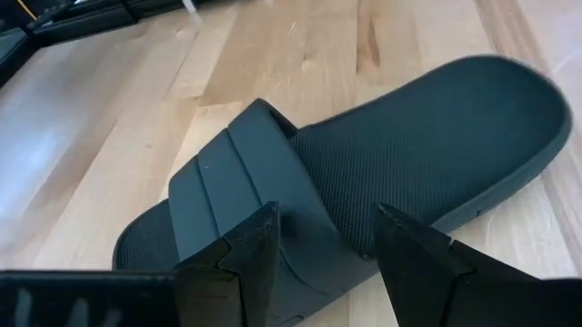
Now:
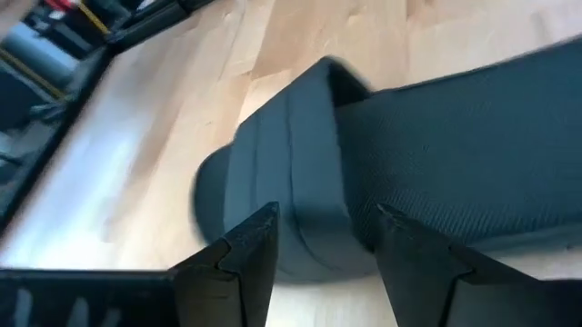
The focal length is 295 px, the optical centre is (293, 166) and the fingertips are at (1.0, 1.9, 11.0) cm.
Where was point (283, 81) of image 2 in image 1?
[232, 112]
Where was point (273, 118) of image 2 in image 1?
[220, 157]
